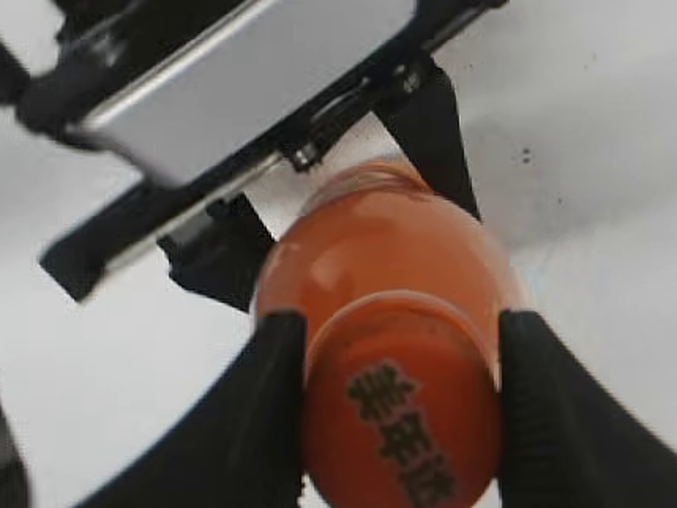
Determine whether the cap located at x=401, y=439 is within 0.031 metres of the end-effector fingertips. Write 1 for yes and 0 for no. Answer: 1
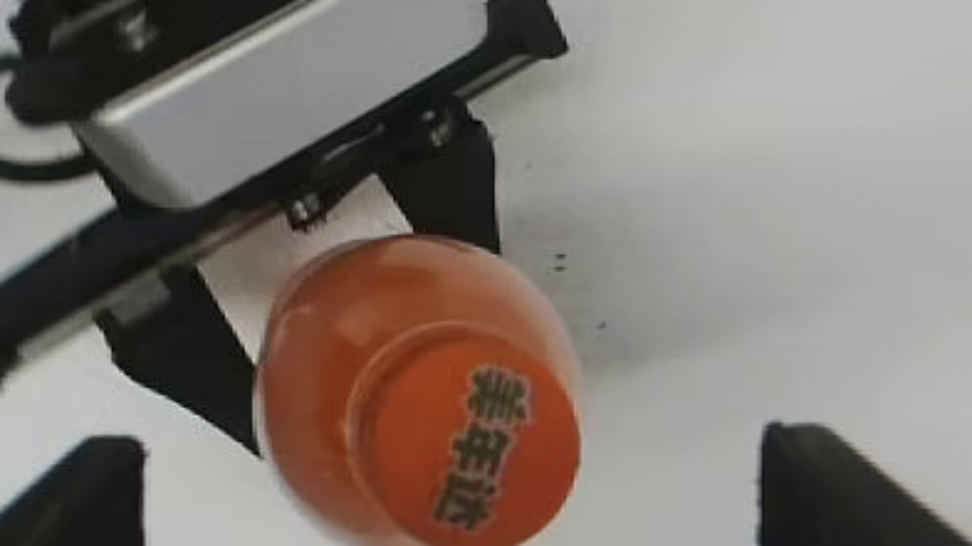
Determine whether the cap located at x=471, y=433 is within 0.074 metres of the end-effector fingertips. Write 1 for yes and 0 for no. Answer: 1
